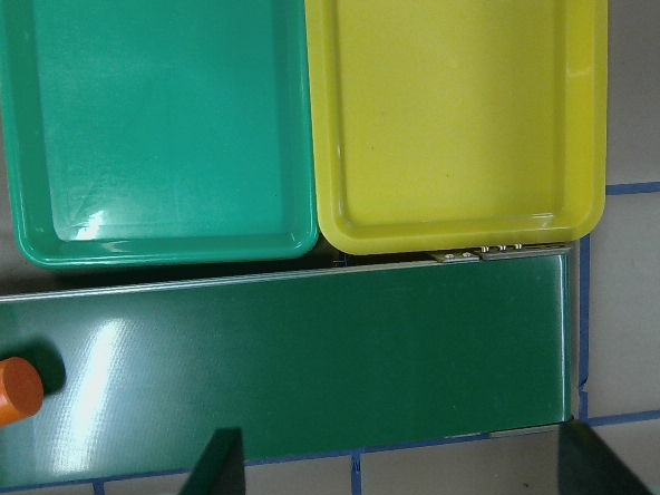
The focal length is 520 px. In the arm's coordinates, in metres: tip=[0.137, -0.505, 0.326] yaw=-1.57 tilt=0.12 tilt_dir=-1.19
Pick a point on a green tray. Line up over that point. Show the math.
Green tray: pixel (157, 96)
Where the gripper would land: (340, 301)
Gap right in the picture ≈ -0.149 m
Gap up in the picture ≈ 0.173 m
Picture right, in the arm's axes = (cos(yaw), sin(yaw)) = (cos(-1.57), sin(-1.57)) = (0.001, -1.000)
Picture up, in the arm's axes = (-sin(yaw), cos(yaw)) = (1.000, 0.001)
Move = gap right × picture right + gap up × picture up = -0.149 × (0.001, -1.000) + 0.173 × (1.000, 0.001) = (0.173, 0.149) m
Target = tip + move = (0.137, -0.505) + (0.173, 0.149) = (0.310, -0.356) m
Length of the move = √(0.173² + 0.149²) = 0.228 m
Lined up before the move (within 0.02 m)? 0.228 ≥ 0.02, so no
